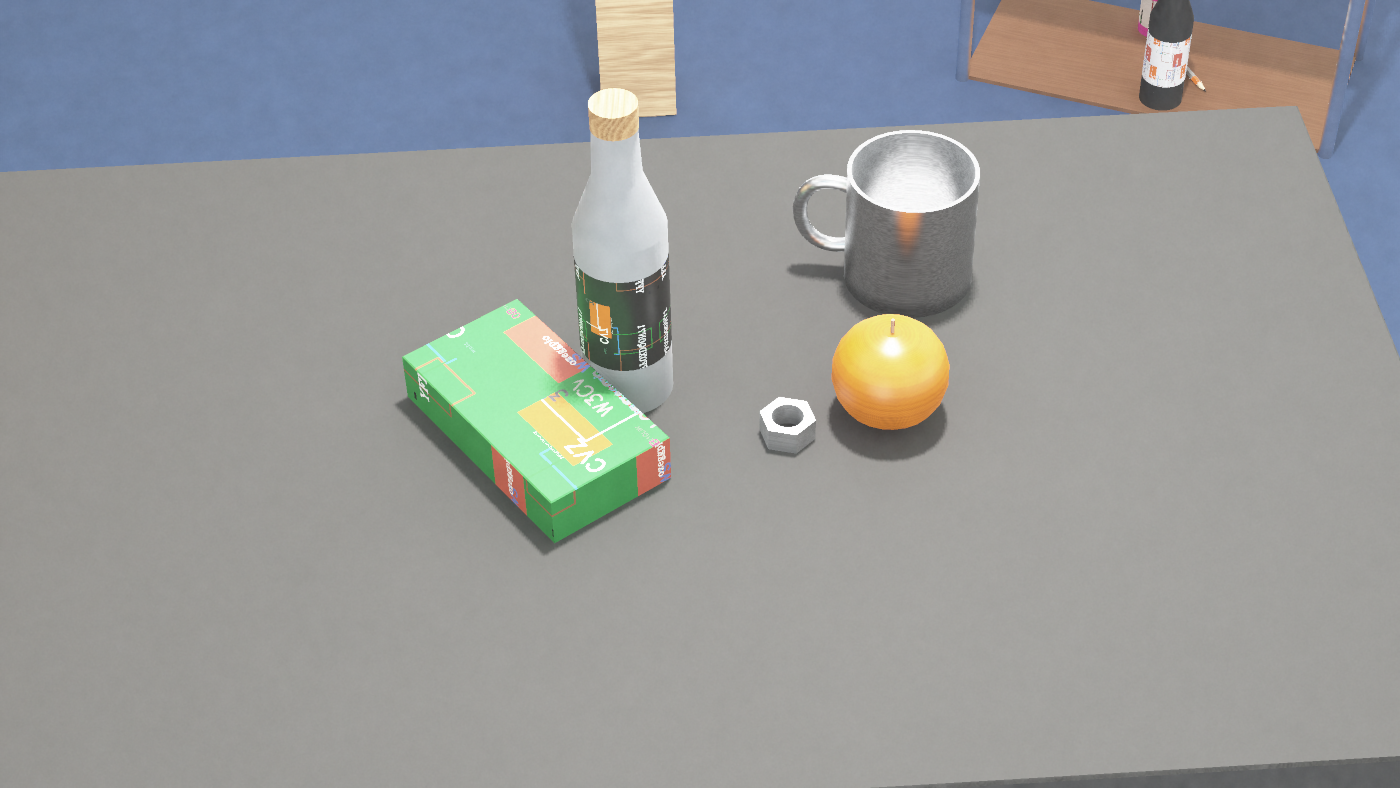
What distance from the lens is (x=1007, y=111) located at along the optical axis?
329.7 centimetres

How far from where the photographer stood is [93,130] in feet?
10.840

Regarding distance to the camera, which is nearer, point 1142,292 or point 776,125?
point 1142,292

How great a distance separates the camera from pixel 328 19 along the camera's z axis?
3.492m

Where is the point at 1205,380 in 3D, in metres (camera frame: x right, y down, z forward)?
(0.335, -0.009, 1.545)

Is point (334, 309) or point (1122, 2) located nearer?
point (334, 309)

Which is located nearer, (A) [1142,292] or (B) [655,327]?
(B) [655,327]

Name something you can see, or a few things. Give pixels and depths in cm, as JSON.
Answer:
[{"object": "box", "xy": [537, 419], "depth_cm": 147.6}, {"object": "nut", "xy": [789, 415], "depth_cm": 151.7}]

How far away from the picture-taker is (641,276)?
1.452 meters

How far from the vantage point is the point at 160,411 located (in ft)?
5.057

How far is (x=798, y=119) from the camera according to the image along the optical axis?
3.293 meters

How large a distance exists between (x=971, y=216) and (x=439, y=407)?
1.234 ft

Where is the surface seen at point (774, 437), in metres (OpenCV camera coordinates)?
(0.048, 0.028, 1.497)

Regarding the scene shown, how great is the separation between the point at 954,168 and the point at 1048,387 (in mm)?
169

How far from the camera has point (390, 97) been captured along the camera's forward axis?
3348 mm

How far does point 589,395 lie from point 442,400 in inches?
3.73

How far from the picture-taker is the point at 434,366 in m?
1.513

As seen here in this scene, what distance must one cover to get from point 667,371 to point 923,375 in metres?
0.171
